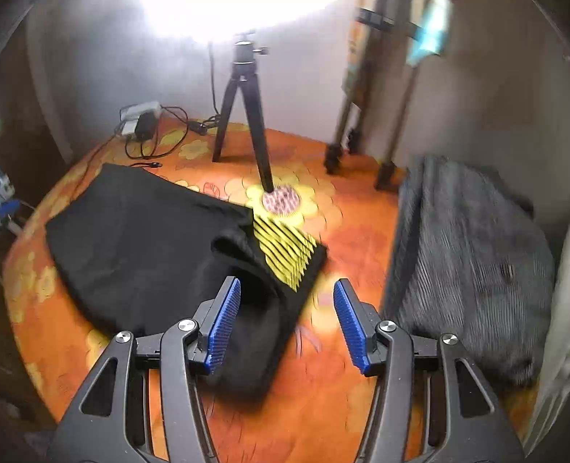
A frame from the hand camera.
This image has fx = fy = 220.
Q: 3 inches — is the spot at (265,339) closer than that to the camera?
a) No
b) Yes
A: a
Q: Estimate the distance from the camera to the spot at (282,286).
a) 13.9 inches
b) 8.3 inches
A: b
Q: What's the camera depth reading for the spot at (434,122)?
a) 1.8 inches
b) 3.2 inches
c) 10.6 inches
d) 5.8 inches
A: c
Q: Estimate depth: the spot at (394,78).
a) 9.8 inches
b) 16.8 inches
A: a
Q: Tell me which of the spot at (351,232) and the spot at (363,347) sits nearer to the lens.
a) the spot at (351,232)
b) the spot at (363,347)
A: b
